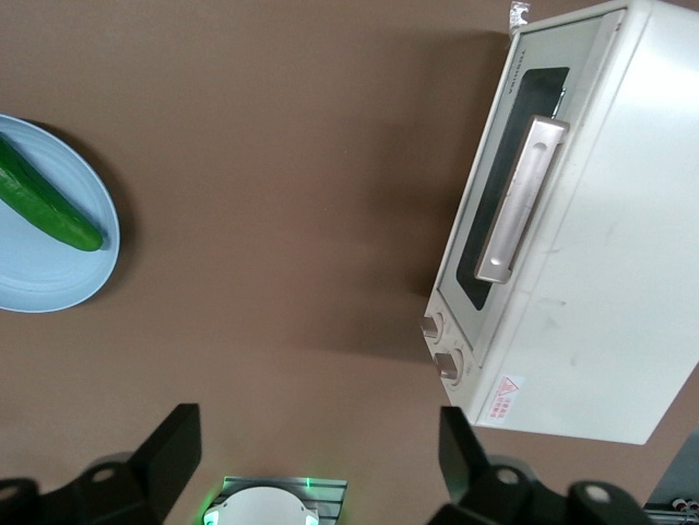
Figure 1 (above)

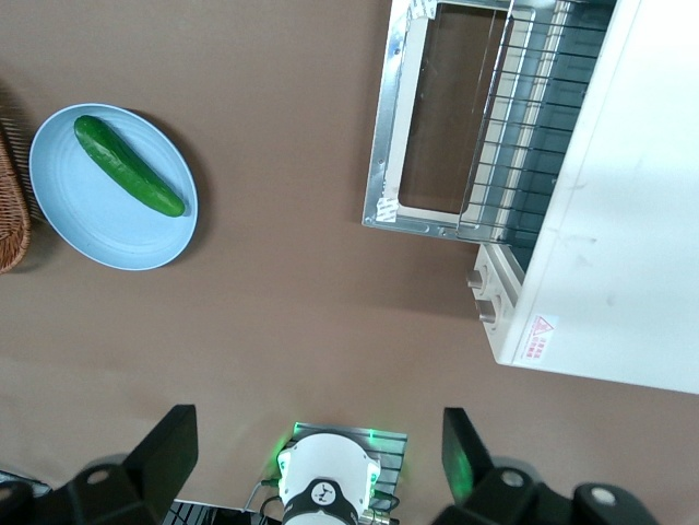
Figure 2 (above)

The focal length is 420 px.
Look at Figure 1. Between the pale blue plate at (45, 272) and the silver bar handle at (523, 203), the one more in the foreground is the silver bar handle.
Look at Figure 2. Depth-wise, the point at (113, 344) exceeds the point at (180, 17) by 8.3 inches.
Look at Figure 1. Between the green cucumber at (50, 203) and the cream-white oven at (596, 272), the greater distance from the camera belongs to the green cucumber.
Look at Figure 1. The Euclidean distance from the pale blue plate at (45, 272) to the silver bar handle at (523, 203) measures 20.8 inches.
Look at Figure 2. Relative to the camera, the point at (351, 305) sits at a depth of 24.9 inches.
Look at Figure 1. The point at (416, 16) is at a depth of 17.0 inches.
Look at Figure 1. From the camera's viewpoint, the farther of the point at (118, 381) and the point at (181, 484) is the point at (118, 381).
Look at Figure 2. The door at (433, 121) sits 20.4 inches from the camera.
